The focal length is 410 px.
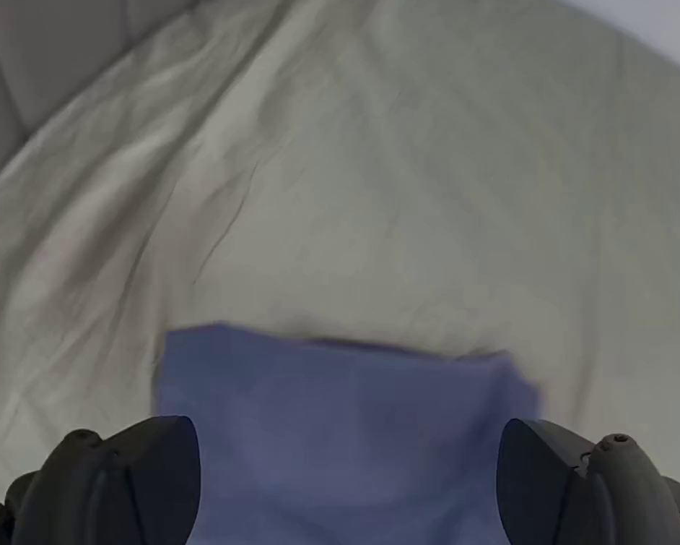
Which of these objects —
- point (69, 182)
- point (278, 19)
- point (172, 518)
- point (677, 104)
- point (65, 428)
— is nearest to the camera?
point (172, 518)

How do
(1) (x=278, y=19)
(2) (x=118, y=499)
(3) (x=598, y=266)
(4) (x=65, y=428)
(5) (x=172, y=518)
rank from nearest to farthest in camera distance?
(2) (x=118, y=499)
(5) (x=172, y=518)
(4) (x=65, y=428)
(3) (x=598, y=266)
(1) (x=278, y=19)

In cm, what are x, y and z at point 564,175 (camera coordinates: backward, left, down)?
(-36.5, -22.6, -9.5)

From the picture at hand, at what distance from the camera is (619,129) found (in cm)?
43.0

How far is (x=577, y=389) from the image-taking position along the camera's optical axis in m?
0.263

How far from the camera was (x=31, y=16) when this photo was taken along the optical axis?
246 millimetres

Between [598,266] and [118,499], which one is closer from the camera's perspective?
[118,499]

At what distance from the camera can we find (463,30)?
0.472m

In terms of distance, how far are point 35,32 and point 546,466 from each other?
1.485 ft

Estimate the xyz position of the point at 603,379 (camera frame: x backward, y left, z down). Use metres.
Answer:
(-0.269, -0.202, 0.086)

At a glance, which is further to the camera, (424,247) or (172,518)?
(424,247)

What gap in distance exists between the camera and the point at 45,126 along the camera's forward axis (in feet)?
0.983

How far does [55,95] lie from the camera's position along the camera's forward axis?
0.323 metres

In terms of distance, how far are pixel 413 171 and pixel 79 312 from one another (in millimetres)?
276

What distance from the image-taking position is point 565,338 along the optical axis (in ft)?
0.924

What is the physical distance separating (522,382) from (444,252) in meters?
0.110

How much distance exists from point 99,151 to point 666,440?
527 millimetres

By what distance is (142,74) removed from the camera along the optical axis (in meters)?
0.345

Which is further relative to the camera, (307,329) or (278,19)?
(278,19)

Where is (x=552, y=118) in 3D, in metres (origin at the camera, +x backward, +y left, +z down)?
(-0.409, -0.245, -0.174)

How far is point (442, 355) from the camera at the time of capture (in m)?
0.264

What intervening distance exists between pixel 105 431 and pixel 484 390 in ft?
0.766

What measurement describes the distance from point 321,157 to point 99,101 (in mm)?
223
